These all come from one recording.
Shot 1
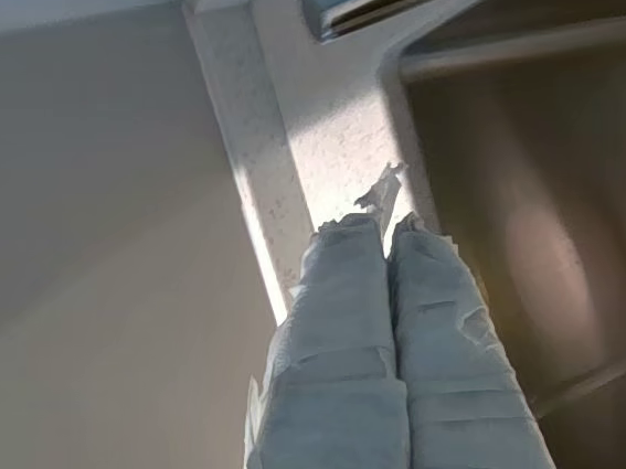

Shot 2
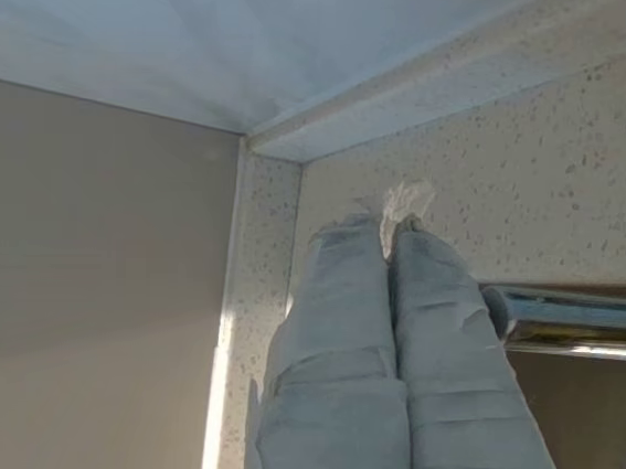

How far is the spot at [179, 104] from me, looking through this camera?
19.4 inches.
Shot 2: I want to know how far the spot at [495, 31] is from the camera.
12.0 inches.
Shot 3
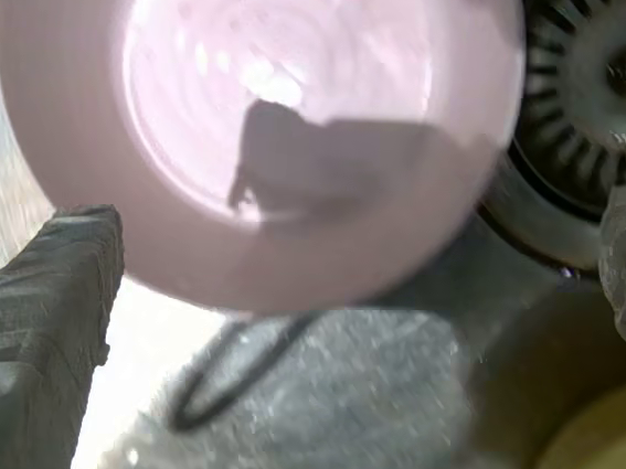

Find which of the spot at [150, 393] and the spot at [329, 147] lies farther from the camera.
The spot at [150, 393].
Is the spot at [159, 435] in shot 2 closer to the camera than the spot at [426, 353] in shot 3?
No.
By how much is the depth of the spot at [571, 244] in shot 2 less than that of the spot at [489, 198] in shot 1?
6.0 inches.
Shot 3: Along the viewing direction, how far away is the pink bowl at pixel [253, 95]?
7.8 inches.
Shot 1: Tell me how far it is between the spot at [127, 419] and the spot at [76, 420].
1.5 inches.
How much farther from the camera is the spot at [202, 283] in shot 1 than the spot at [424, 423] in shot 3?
13.6 inches.
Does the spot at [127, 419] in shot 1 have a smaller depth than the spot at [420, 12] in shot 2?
No.
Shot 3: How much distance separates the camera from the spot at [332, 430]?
9.2 inches.
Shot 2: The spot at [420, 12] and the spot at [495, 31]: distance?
1.3 inches.
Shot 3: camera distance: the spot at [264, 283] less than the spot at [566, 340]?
Yes.
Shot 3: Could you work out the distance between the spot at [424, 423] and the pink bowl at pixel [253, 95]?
4.6 inches.
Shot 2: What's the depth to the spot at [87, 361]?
20.1 inches.
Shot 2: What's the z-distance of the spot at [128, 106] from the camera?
20.2 inches.
